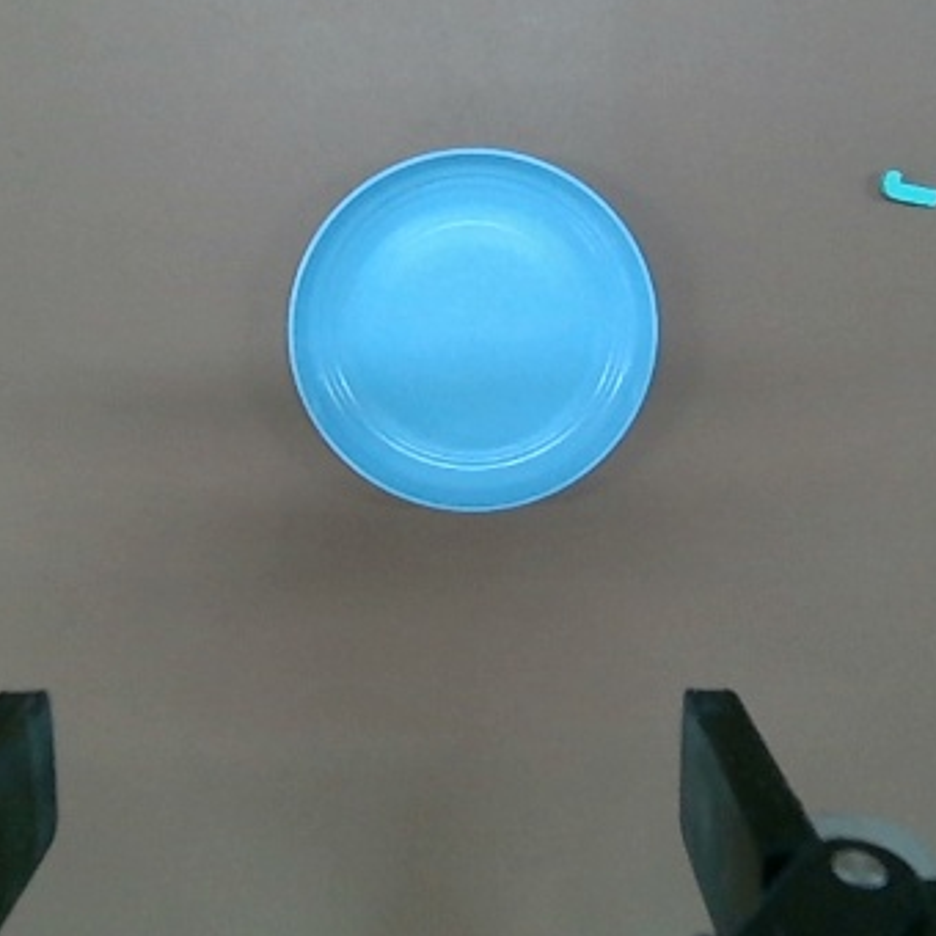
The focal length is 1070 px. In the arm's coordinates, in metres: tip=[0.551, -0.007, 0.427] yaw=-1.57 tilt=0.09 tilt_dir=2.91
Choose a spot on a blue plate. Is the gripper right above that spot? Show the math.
Blue plate: pixel (474, 295)
Going straight down, the gripper lands at: (436, 283)
Gap right in the picture ≈ 0.021 m
Gap up in the picture ≈ -0.008 m
Picture right, in the arm's axes = (cos(yaw), sin(yaw)) = (cos(-1.57), sin(-1.57)) = (0.001, -1.000)
Picture up, in the arm's axes = (-sin(yaw), cos(yaw)) = (1.000, 0.001)
Move = gap right × picture right + gap up × picture up = 0.021 × (0.001, -1.000) + (-0.008) × (1.000, 0.001) = (-0.008, -0.021) m
Goal = tip + move = (0.551, -0.007) + (-0.008, -0.021) = (0.543, -0.028) m
Length of the move = √((-0.008)² + (-0.021)²) = 0.022 m
Lined up (within 0.02 m)? 0.022 ≥ 0.02, so no
